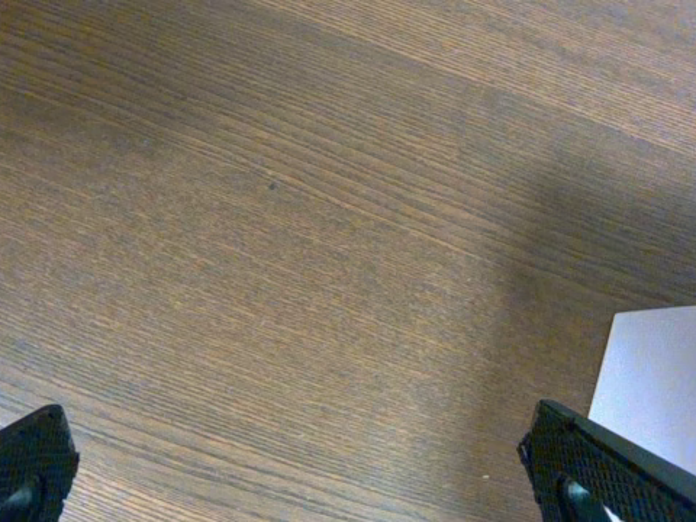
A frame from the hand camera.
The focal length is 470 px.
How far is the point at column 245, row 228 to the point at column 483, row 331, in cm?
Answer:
Approximately 14.2cm.
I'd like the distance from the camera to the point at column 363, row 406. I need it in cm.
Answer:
24.8cm or so.
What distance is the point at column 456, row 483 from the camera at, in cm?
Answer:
The camera is 24.7cm from the point at column 456, row 483.
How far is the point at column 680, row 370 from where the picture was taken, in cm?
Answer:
Roughly 21.1cm from the viewpoint.
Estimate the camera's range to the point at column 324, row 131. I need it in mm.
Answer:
I'd say 275mm.
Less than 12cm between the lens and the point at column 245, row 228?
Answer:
no
